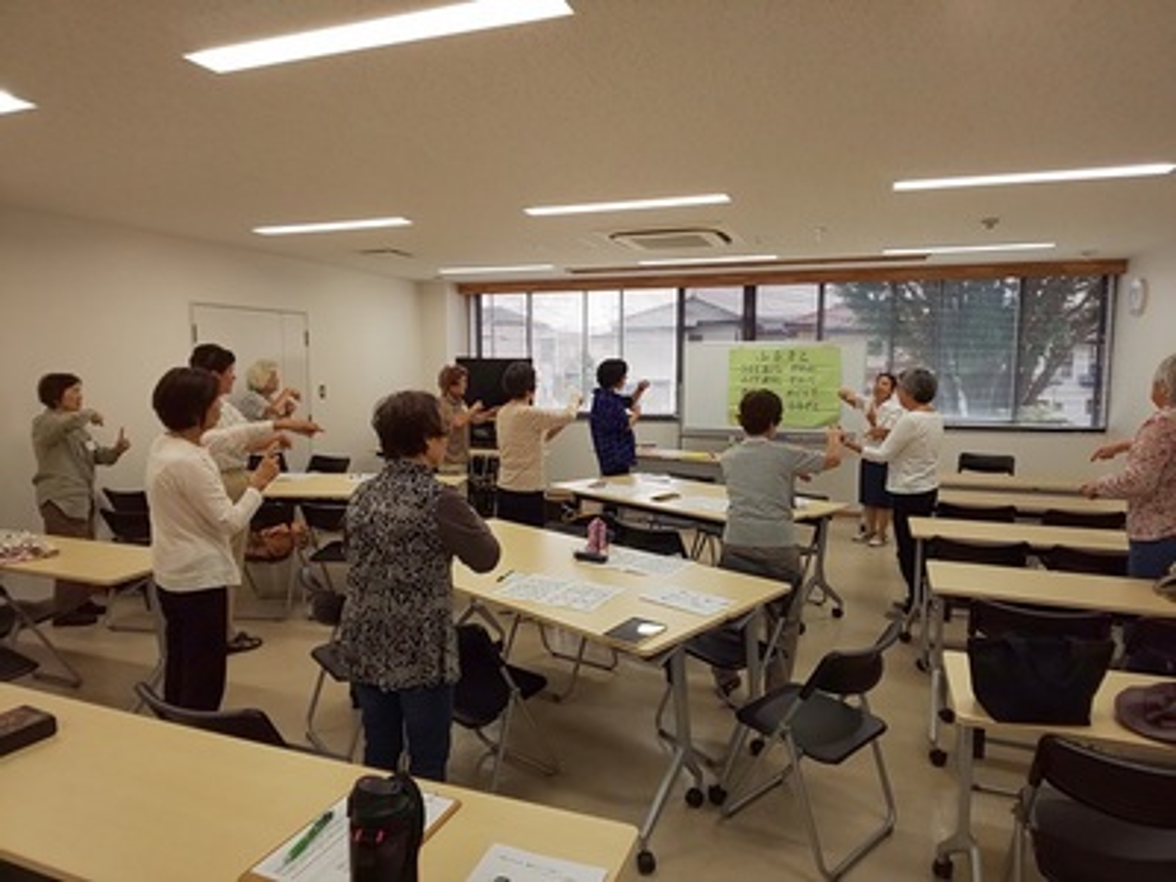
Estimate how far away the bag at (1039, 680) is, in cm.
184.5
